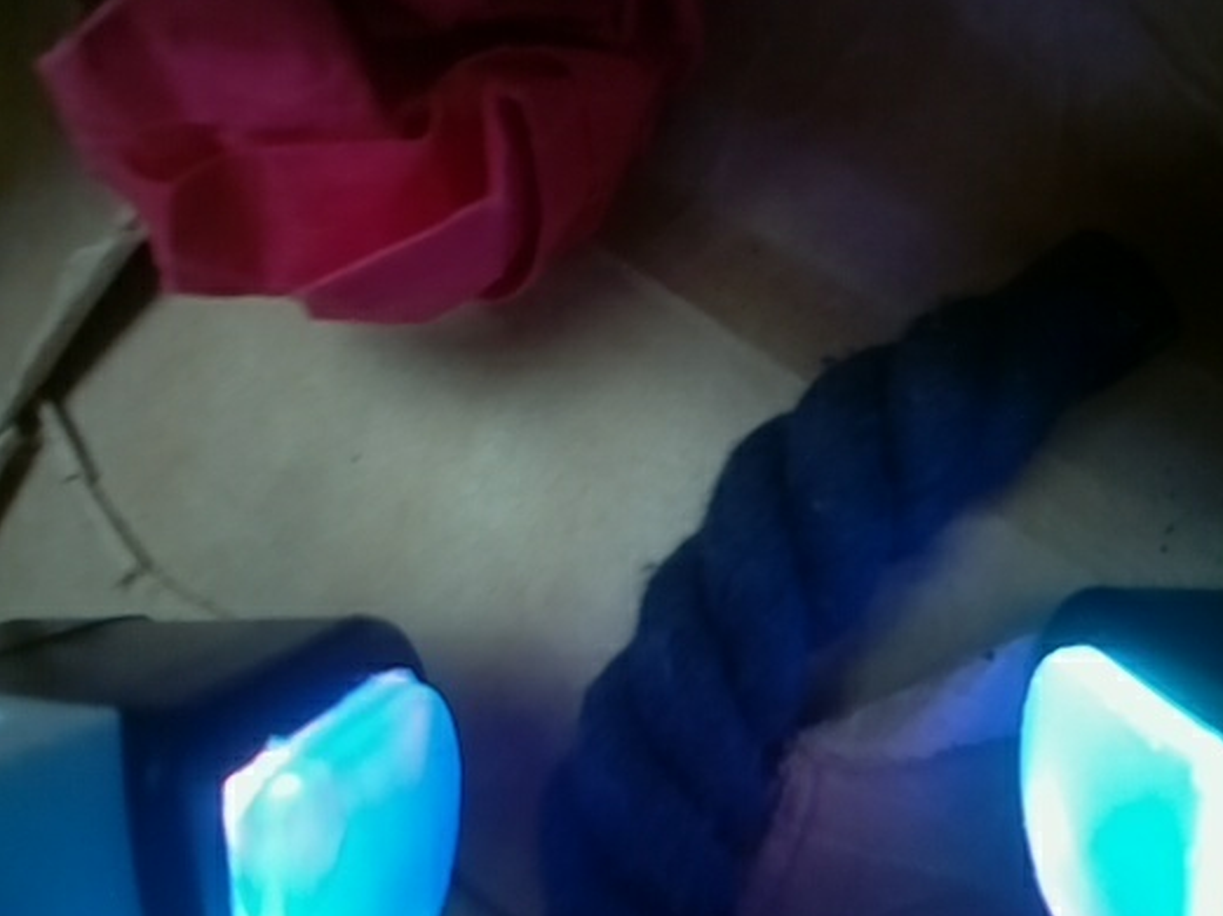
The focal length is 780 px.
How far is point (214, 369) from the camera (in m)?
0.093
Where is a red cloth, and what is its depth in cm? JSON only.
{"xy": [393, 78], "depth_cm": 5.7}
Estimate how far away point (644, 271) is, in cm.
8.7
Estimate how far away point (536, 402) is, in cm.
8.7
